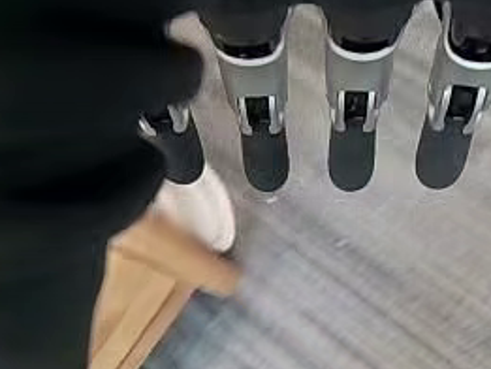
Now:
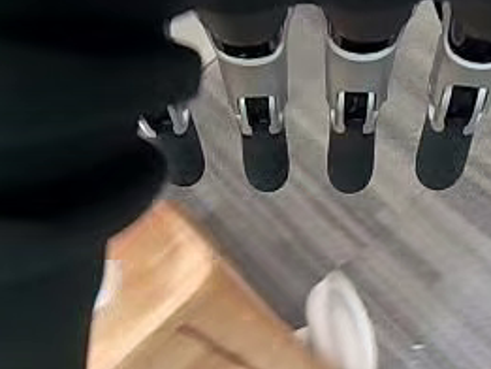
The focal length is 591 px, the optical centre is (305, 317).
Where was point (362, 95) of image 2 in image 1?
on the gripper
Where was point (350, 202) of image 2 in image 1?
hidden
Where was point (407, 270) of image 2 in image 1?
hidden
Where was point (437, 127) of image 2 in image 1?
on the gripper
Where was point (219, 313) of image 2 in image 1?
out of view
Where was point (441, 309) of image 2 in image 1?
hidden
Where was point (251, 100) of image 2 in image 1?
on the gripper
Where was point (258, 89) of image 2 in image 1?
on the gripper
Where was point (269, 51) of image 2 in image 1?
on the gripper
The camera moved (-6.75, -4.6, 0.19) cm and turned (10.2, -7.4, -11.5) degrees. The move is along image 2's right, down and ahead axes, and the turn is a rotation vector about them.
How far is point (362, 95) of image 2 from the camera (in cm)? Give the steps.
Match in image 1: it moves with the camera, so can't triangulate
Depth ≈ 15.4 cm
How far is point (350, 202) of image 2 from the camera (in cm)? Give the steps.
Match in image 1: hidden, so can't triangulate
Depth ≈ 77.6 cm
